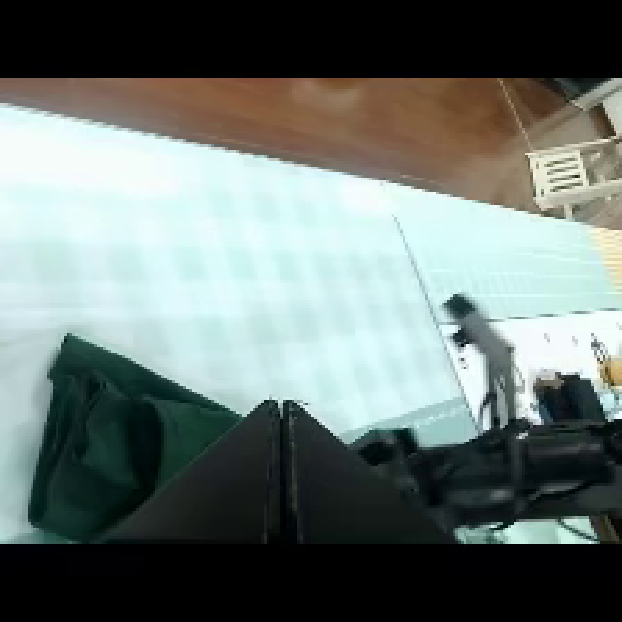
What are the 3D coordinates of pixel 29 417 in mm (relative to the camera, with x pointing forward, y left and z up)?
(507, 198, -73)

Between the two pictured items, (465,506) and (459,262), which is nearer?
(465,506)

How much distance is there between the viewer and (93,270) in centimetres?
60.3

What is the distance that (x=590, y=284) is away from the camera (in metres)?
1.74

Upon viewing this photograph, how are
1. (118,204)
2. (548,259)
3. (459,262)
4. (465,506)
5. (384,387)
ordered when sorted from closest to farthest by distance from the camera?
(465,506)
(118,204)
(384,387)
(459,262)
(548,259)

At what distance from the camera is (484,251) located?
1.30 meters

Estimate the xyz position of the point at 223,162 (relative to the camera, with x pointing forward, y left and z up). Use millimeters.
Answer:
(805, 80, 193)

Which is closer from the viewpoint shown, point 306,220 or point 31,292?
point 31,292

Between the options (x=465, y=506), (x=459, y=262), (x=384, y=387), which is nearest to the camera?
(x=465, y=506)

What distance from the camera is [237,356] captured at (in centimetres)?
69.4

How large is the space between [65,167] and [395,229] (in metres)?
0.58

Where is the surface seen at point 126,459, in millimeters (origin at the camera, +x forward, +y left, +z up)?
(545, 134, -113)

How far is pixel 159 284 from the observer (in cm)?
65.5

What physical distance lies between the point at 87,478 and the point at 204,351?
0.620 feet

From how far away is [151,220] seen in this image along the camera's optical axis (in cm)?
68.0

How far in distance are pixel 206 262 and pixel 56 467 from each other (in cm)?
28.8

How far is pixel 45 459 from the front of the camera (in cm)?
50.2

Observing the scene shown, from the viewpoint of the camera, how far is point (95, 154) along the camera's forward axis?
66.0 centimetres

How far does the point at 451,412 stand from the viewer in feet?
3.17

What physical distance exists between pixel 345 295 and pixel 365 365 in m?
0.10

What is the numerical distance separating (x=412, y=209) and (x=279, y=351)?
0.50 meters

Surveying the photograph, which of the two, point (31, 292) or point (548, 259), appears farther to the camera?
point (548, 259)

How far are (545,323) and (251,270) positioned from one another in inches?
33.61
